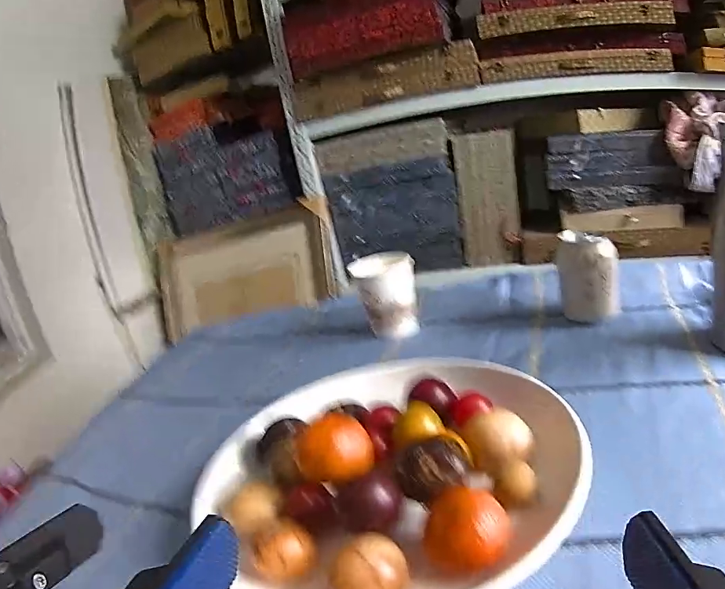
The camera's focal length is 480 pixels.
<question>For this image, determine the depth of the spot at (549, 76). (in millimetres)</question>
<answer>1136mm or so.</answer>
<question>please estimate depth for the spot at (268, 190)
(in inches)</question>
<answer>Depth: 62.4in.</answer>
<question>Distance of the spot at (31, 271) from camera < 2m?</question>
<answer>yes</answer>
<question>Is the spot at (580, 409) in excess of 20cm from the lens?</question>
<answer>yes</answer>
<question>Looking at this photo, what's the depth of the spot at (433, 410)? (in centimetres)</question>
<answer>34.1cm from the camera.</answer>
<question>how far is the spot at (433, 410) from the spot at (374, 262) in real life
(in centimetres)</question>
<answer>I'd say 27.3cm.</answer>
